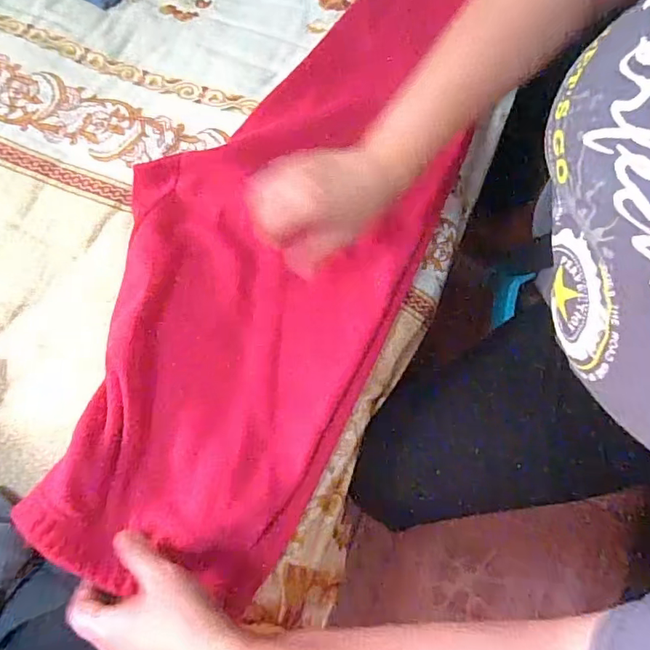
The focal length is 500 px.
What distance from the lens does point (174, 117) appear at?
511 mm

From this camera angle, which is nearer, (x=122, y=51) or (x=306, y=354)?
(x=306, y=354)

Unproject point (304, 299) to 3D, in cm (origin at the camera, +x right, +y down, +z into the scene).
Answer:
(-2.0, -2.7, 47.4)

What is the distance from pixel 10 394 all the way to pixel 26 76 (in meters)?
0.341

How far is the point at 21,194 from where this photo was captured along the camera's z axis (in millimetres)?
495

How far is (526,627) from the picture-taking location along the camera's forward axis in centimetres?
32.8

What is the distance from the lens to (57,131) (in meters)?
0.508

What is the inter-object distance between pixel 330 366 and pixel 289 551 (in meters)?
0.156

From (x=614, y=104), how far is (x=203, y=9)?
0.498m

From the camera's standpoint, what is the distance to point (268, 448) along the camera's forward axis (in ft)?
1.434

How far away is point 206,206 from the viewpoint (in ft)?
1.516

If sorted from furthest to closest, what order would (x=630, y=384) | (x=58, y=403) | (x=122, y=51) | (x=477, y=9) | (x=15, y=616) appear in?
(x=122, y=51) → (x=58, y=403) → (x=15, y=616) → (x=477, y=9) → (x=630, y=384)

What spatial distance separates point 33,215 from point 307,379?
32.4 centimetres

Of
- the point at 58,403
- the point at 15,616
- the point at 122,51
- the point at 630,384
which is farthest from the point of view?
the point at 122,51

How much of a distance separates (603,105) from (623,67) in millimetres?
21

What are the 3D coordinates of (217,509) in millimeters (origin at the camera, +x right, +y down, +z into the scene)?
(-84, 138, 413)

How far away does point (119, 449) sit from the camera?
0.421 m

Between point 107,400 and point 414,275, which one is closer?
point 107,400

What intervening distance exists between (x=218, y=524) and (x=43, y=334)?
0.796 feet

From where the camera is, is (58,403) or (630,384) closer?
(630,384)

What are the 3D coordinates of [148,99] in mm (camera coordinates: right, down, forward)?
(-196, -250, 519)

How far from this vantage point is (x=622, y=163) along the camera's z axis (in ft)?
0.849

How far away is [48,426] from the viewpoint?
1.494 feet
